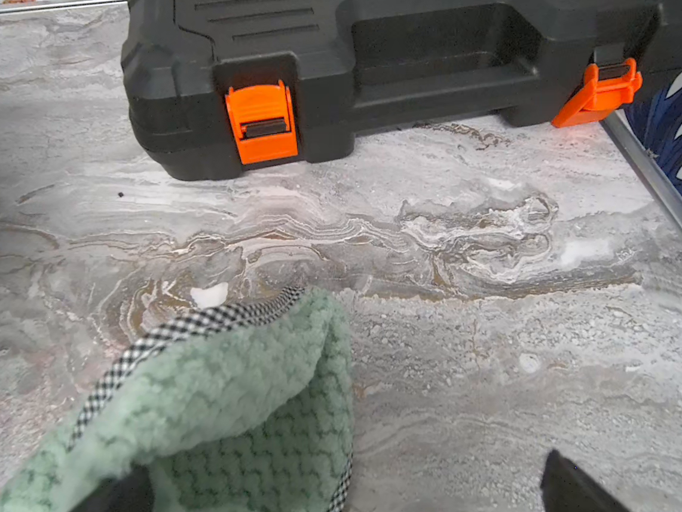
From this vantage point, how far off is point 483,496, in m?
0.178 meters
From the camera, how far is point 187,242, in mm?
248 millimeters
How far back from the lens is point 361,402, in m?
0.199 meters
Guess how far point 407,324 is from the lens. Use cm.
21.9 centimeters
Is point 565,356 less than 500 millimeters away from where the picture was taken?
Yes
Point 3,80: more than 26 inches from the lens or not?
No
